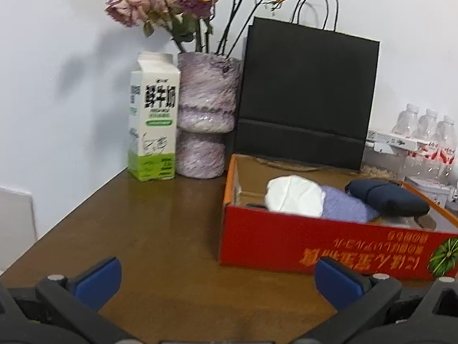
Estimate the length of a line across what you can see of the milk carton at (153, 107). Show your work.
Physical span ≈ 23.7 cm
Edge pixels: (150, 180), (156, 53)
Apparent span = √((156 - 150)² + (180 - 53)²) = 127 px
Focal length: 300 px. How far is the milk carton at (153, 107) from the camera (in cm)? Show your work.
Distance from the camera = focal length × physical span / apparent span = 300 × 23.7 / 127 = 56.0 cm
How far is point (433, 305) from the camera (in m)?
0.067
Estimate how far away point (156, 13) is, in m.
0.465
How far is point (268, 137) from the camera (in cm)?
56.6
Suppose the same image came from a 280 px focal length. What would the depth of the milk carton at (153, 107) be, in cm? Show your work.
Distance from the camera = focal length × physical span / apparent span = 280 × 23.7 / 127 = 52.3 cm
